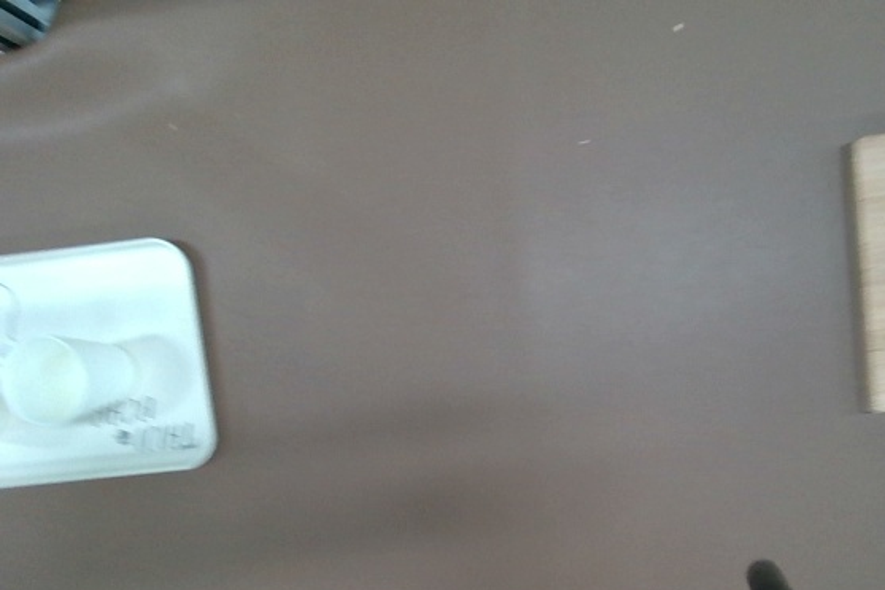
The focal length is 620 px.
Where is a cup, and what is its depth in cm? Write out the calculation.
Location: (57, 377)
Edges: (69, 339), (69, 420)
Size in pixels = 420 − 339 = 81 px
Actual size ≈ 7.1 cm
Distance from the camera = focal length × actual size / size in pixels = 620 × 7.1 / 81 = 54.3 cm
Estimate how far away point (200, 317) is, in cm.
58.5
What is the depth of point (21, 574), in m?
0.621
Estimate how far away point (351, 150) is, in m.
0.561
